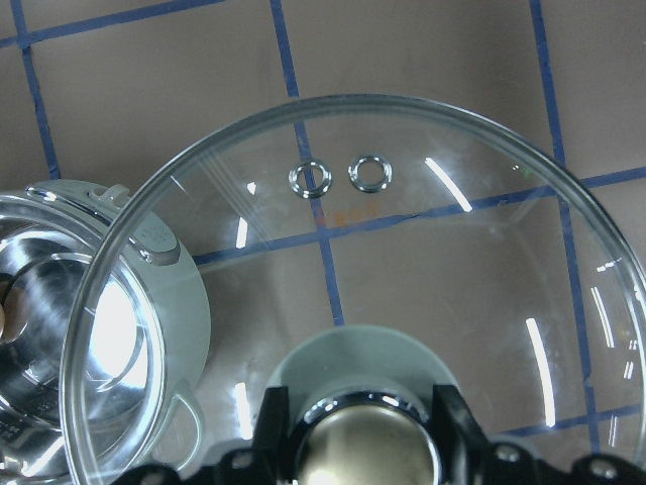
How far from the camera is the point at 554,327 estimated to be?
1.518 feet

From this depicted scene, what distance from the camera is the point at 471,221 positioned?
0.45 meters

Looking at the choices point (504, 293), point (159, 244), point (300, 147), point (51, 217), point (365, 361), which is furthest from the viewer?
point (504, 293)

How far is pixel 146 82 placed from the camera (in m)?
0.45

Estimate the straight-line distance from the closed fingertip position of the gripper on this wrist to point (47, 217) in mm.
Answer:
283

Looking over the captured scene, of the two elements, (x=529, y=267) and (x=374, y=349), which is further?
(x=529, y=267)

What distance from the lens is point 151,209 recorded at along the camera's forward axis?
211 millimetres

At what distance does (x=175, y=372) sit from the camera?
358 mm

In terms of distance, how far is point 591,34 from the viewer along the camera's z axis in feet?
1.43

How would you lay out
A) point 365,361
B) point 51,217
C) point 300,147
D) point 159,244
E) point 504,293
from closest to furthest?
point 365,361 < point 51,217 < point 159,244 < point 300,147 < point 504,293

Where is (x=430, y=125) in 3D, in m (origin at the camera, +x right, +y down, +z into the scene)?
(0.047, -0.052, 0.211)

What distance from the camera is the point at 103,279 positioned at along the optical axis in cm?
20.3

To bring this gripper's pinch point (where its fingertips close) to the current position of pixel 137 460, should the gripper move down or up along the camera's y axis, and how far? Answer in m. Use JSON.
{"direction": "down", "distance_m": 0.107}

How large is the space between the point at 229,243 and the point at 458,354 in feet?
0.82

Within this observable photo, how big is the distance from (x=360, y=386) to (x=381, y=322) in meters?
0.33

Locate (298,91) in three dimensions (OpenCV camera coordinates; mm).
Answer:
(-25, -143, 445)

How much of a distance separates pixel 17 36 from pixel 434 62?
0.40m

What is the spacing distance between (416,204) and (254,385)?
237 millimetres

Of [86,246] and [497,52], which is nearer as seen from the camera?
[86,246]

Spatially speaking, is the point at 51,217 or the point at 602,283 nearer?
the point at 51,217

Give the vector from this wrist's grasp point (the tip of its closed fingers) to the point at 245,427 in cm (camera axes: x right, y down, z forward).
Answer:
(-9.0, 12.4, 30.1)

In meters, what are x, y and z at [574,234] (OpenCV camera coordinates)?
(0.239, -0.007, 0.450)

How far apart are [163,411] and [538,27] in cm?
46.4

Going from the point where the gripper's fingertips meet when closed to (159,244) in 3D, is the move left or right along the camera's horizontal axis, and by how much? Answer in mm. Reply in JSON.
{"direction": "left", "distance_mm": 143}

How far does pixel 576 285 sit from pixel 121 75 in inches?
18.99

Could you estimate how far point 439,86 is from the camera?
44.3cm

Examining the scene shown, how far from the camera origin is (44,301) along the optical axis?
1.401ft
